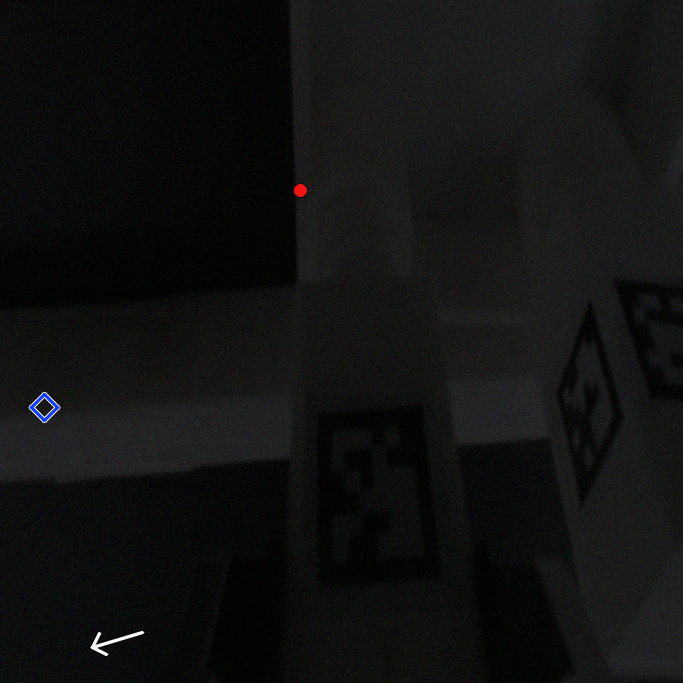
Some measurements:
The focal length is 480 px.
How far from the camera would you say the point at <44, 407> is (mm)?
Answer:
162 millimetres.
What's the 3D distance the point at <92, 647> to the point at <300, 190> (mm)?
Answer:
257 millimetres.
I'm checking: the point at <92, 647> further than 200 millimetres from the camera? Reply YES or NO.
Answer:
YES.
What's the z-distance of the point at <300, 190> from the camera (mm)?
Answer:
132 millimetres.
